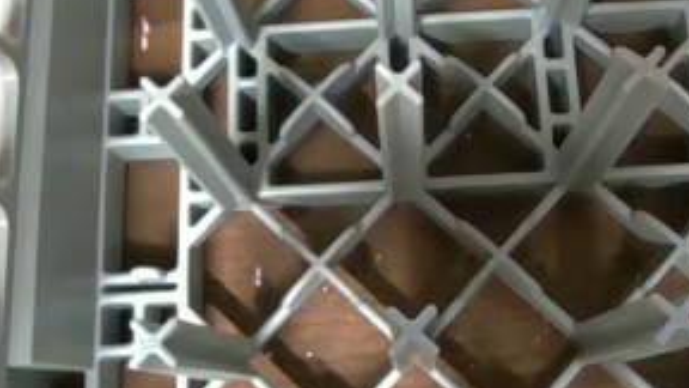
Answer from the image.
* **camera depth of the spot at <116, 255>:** 25.3 centimeters.
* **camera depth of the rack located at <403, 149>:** 19.4 centimeters.
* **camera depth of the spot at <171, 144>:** 18.8 centimeters.
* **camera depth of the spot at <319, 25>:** 25.6 centimeters.
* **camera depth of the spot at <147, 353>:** 15.6 centimeters.
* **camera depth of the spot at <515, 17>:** 25.1 centimeters.
